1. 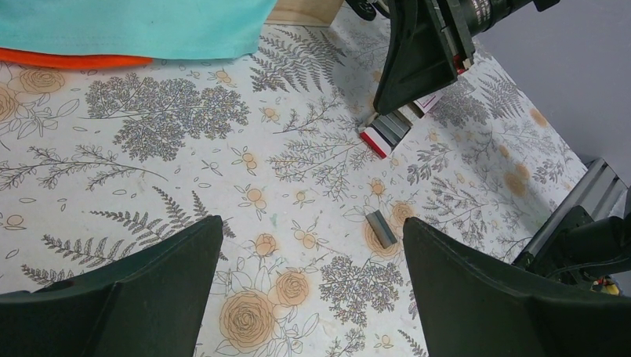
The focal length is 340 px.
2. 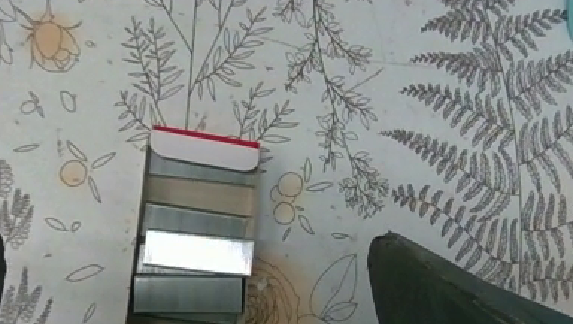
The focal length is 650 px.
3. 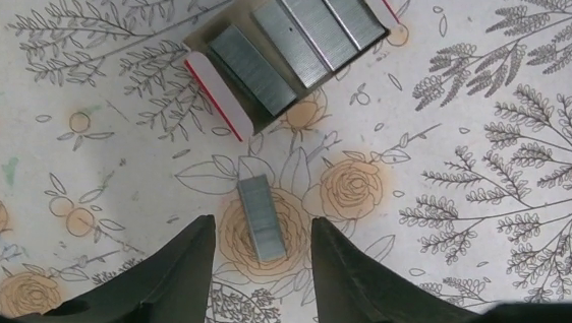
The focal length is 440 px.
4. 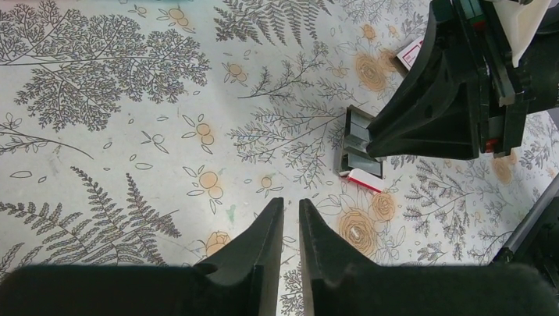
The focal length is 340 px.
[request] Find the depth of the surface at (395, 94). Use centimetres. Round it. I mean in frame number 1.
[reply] 35
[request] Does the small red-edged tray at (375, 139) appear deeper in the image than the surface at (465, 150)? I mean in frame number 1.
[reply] No
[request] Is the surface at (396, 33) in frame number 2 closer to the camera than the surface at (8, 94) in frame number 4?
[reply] No
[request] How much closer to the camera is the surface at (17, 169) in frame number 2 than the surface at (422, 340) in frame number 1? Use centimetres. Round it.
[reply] 7
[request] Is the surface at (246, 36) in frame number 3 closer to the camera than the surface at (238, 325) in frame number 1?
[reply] Yes
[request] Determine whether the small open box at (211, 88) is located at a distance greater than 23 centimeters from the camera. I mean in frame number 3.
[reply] No
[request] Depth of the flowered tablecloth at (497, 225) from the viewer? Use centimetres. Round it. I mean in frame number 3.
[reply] 19
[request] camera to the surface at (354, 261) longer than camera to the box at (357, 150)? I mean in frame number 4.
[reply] No
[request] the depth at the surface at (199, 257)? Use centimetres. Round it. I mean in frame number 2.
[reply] 21
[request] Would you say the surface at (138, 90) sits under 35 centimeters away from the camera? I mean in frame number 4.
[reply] Yes
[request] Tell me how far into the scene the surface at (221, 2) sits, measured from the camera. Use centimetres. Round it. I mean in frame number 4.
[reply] 28
